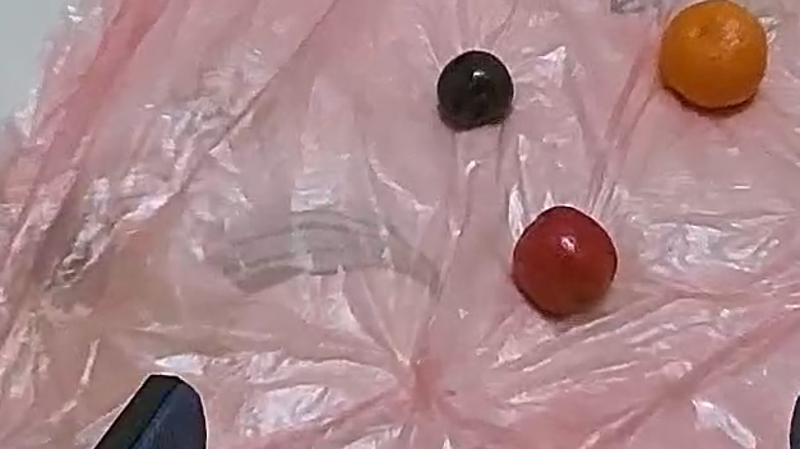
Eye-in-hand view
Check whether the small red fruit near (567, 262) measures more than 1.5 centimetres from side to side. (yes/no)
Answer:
Yes.
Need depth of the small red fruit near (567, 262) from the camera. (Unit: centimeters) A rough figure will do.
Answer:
25
